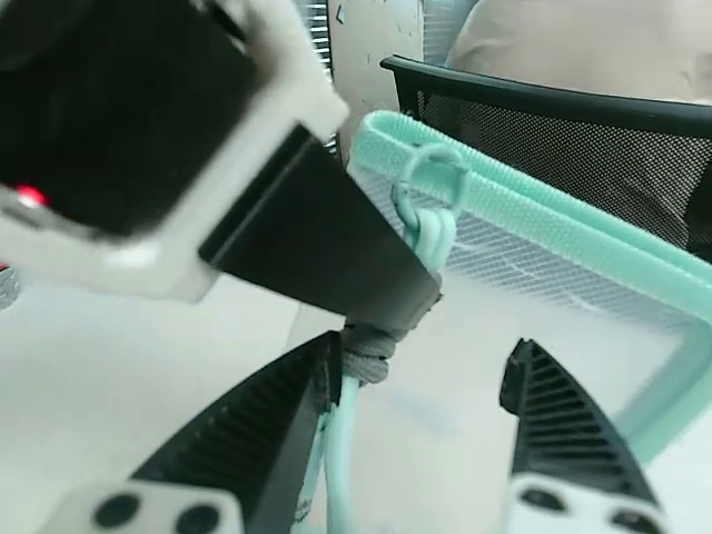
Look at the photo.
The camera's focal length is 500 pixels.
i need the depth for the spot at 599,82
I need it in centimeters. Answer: ~56.3 centimeters
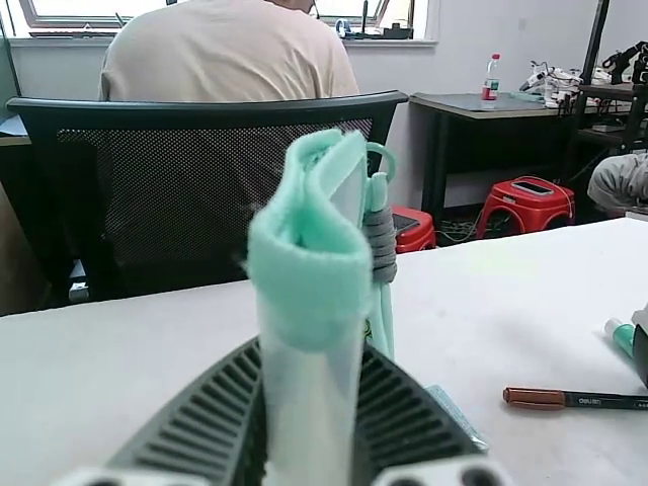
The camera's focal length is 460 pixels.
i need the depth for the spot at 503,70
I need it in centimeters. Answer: ~232.1 centimeters
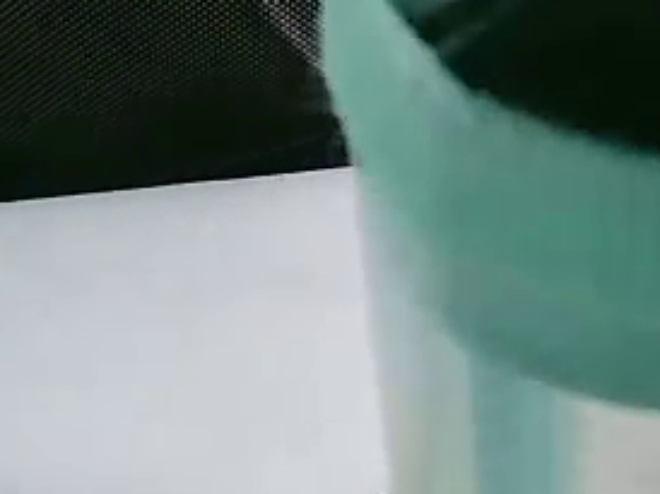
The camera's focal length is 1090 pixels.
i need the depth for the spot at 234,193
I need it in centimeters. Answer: ~47.4 centimeters
